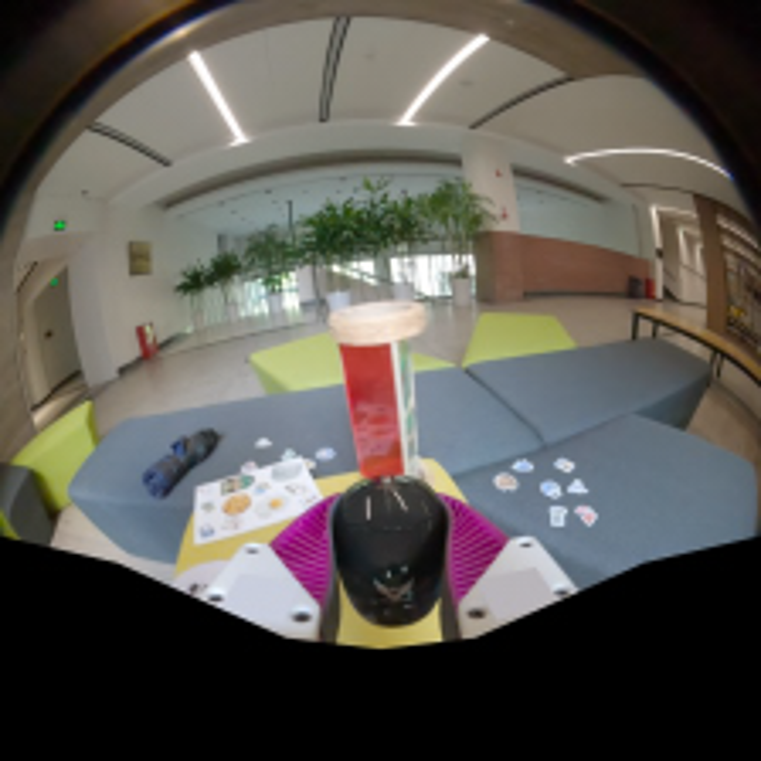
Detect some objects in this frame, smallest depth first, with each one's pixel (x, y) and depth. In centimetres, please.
red canister: [372, 338]; 28.1 cm
small white sticker: [558, 514]; 35.2 cm
small white sticker: [504, 480]; 44.7 cm
green ottoman: [314, 361]; 113.7 cm
green ottoman: [497, 334]; 125.9 cm
green potted plant: [327, 242]; 348.6 cm
green potted plant: [453, 212]; 363.2 cm
green potted plant: [409, 222]; 364.1 cm
green potted plant: [191, 283]; 513.6 cm
green potted plant: [222, 273]; 527.9 cm
green potted plant: [270, 256]; 533.9 cm

